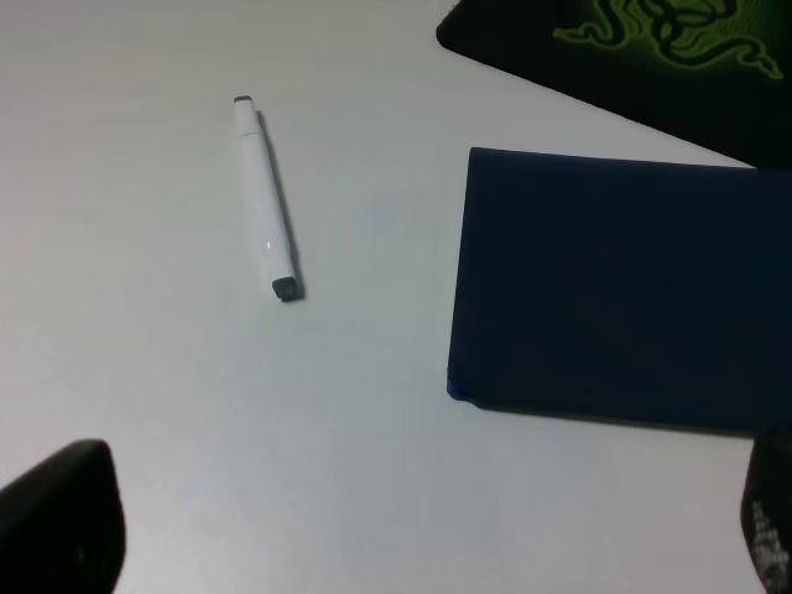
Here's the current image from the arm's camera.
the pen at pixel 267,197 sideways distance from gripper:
Left: 8 cm
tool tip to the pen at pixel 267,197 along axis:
32 cm
